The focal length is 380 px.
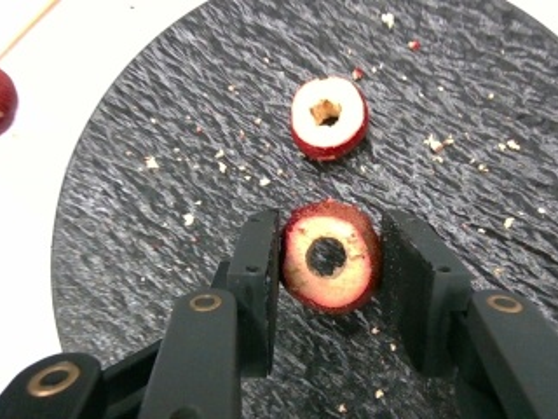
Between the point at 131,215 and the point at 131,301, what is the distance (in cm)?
3.4

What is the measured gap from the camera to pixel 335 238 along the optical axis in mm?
95

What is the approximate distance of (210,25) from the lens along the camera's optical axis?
0.159m

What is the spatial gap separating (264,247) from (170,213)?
0.087 metres

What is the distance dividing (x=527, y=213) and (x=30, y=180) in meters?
0.219

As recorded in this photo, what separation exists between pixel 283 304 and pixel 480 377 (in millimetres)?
87

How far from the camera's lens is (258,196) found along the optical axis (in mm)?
152

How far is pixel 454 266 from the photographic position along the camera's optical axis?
7.1 cm

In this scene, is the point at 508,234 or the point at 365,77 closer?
the point at 508,234

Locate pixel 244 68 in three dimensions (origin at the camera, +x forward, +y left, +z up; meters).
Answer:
(0.159, 0.014, 0.059)

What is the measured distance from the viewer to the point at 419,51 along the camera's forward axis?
14.0 cm

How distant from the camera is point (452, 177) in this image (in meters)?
0.133

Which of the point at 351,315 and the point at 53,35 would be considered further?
the point at 53,35

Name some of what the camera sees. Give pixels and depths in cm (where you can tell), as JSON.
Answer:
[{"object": "cored fruit ring", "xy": [330, 255]}, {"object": "black plate", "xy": [537, 262], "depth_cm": 11.8}]

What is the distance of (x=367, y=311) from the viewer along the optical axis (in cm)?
13.4

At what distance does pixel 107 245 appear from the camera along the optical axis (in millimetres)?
156

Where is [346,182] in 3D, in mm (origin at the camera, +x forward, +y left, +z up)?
(145, -26, 10)
